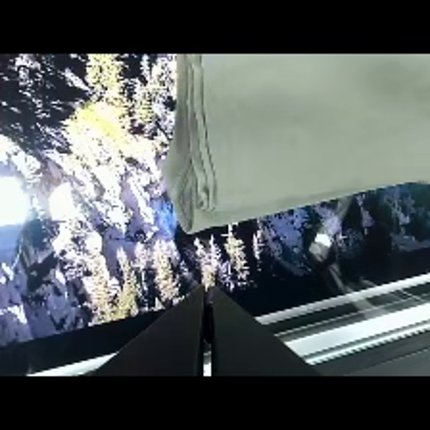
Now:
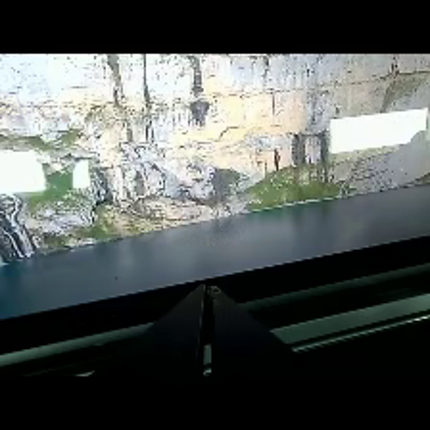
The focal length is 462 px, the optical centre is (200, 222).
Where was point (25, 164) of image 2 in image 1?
[3, 194]
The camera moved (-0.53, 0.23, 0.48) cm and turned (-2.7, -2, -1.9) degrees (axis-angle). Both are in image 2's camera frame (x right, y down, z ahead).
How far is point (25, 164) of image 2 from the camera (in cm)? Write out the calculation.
Same point in image 1: (3, 194)
Lens distortion: small
Without the rotation = (3, 194) rotated by (2.7, 2, 1.9) degrees = (22, 166)
Shift in x = 22 - 25 = -3 px, too small to triangulate
Depth ≈ 43.0 cm
